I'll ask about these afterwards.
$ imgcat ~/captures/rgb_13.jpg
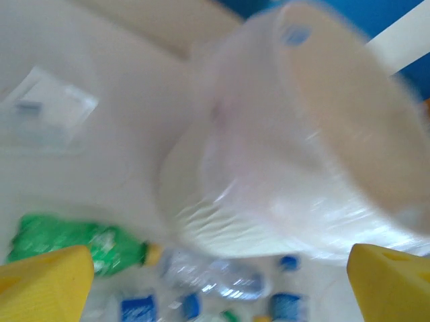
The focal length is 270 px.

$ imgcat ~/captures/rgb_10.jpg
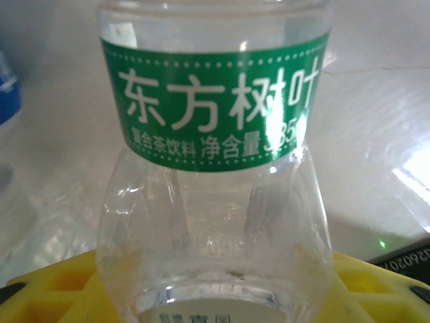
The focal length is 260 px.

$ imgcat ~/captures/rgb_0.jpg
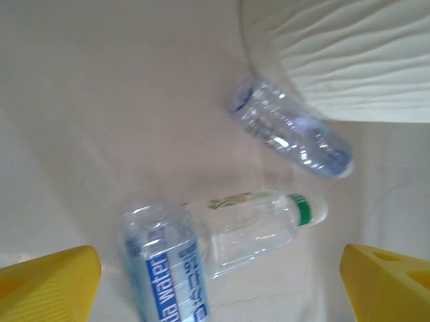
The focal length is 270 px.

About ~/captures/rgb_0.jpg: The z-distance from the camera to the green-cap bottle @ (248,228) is 23.2 cm.
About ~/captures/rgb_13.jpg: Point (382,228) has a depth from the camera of 18.8 cm.
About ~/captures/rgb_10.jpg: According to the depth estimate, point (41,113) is 10.2 cm from the camera.
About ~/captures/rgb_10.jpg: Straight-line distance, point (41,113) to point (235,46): 7.8 cm.
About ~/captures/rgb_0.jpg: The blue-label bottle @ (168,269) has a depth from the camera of 19.4 cm.
